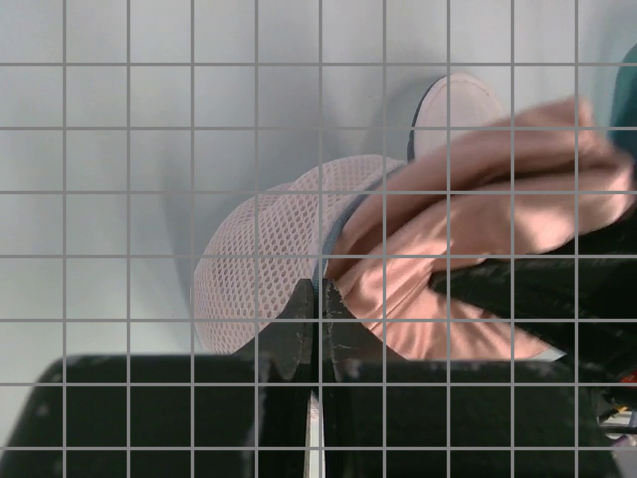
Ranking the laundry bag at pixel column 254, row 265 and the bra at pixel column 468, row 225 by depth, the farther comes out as the laundry bag.
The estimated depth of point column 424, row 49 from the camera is 31.6 cm.
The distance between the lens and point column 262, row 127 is 26.2 cm.
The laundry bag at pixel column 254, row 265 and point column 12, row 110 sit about 15.6 cm from each other.
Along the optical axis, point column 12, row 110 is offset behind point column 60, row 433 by 17.1 cm.
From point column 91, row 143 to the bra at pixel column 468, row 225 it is 20.6 cm.
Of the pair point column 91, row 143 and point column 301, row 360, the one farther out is point column 91, row 143.
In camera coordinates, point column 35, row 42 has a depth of 20.4 cm.
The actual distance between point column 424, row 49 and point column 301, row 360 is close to 31.3 cm.
